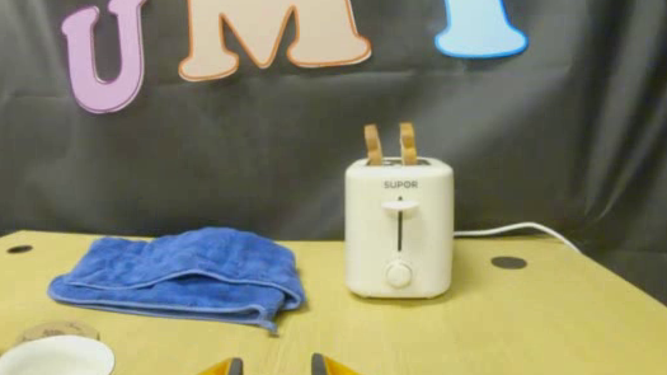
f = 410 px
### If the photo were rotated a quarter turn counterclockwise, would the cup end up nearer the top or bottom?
Bottom.

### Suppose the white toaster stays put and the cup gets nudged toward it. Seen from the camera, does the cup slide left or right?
Right.

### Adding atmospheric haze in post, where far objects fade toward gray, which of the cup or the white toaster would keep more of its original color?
The cup.

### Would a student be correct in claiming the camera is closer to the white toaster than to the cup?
No.

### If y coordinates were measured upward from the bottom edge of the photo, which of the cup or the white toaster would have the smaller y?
The cup.

